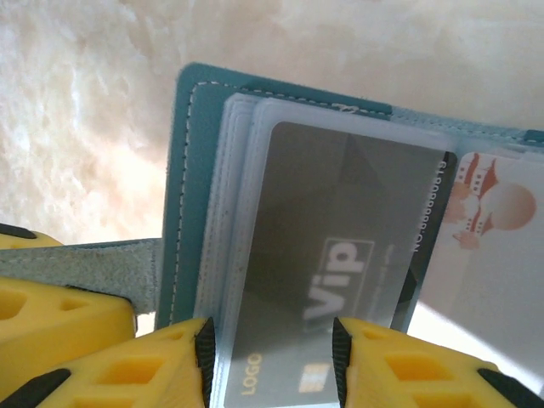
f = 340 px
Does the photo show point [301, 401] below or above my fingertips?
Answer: Below.
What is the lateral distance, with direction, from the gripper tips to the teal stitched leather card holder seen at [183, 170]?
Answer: Left by 2.1 cm.
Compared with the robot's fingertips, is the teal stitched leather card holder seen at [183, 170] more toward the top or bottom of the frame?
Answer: Top.
